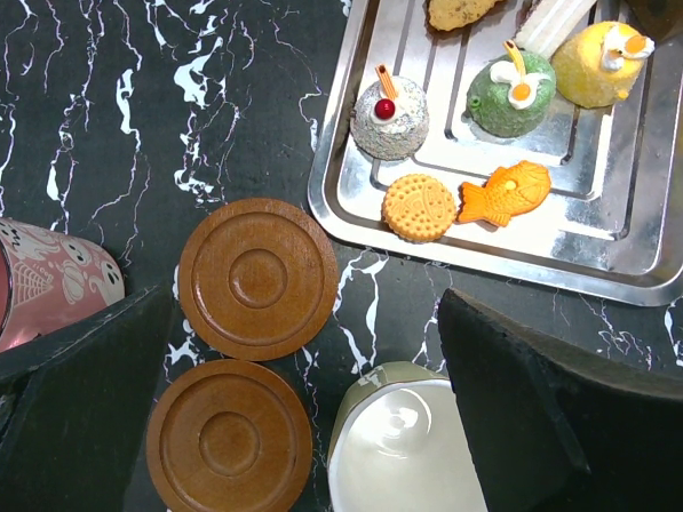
Q: How far must the fingertips go to be at the yellow cake at (597, 65)?
A: 3 inches B: 5 inches C: 11 inches D: 1 inch
A: C
Q: How far apart are the fingertips and the green cake at (511, 94)?
A: 5 inches B: 9 inches
A: B
